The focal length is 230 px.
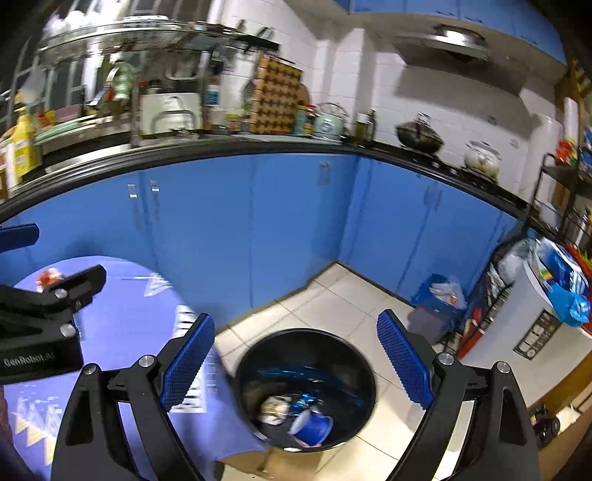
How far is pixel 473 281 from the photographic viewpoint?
0.898 m

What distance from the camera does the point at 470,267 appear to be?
35.32 inches

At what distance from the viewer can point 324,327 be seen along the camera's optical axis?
3.462 feet

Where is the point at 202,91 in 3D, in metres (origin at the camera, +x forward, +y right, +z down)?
(0.829, -0.453, -0.770)

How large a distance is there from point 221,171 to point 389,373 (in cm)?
101.9

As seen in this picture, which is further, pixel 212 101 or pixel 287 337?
pixel 212 101

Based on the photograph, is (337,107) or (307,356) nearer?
(307,356)

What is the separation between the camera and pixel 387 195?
112.1cm

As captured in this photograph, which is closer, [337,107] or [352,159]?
[352,159]

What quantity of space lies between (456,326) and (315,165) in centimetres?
99.4

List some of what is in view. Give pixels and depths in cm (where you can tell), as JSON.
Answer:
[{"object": "black bin", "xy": [344, 355], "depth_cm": 36.3}, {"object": "blue cup", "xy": [313, 426], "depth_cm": 37.3}, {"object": "white appliance", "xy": [537, 333]}]

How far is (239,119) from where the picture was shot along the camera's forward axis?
3.334 feet

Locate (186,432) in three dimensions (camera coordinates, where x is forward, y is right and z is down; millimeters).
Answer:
(152, -109, 180)

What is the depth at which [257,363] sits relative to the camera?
0.369 m

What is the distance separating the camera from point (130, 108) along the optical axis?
1.971ft

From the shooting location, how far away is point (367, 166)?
1146 millimetres

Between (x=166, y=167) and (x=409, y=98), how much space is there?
1.644m

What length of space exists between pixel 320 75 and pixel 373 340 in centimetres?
171.6
